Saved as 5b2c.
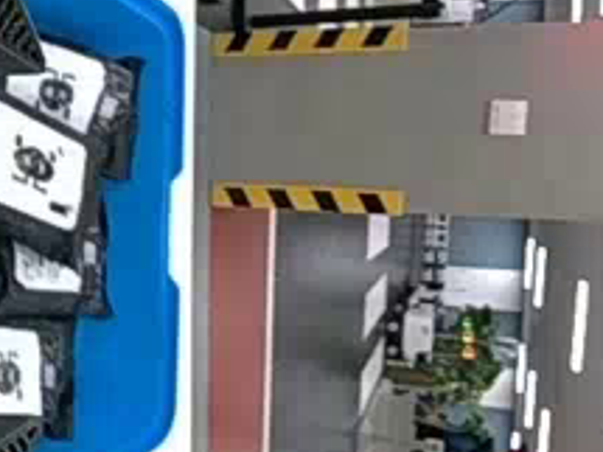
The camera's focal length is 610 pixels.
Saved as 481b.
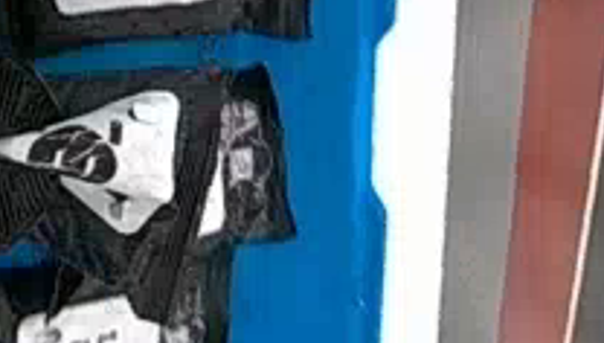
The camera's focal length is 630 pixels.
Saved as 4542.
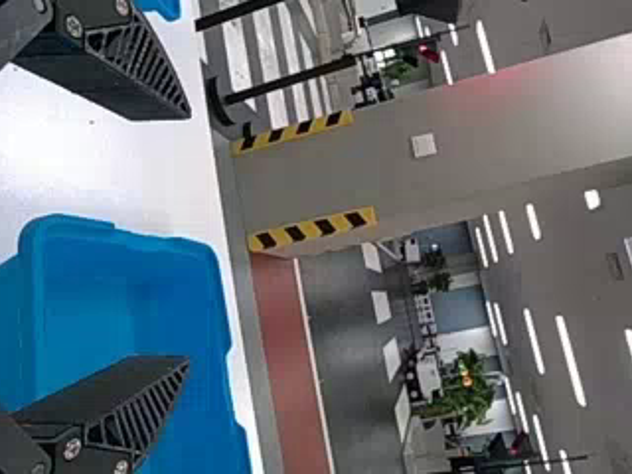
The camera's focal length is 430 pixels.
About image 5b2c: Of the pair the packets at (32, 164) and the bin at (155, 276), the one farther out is the bin.
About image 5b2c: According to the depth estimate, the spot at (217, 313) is 2.76 m from the camera.
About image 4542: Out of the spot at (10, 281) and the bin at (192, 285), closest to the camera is the spot at (10, 281).
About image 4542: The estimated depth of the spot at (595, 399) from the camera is 5.27 m.
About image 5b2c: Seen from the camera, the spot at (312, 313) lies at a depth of 4.58 m.
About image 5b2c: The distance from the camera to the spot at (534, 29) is 2.23 m.
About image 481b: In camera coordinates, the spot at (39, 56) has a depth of 0.22 m.
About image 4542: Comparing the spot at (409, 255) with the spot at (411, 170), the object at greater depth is the spot at (409, 255).
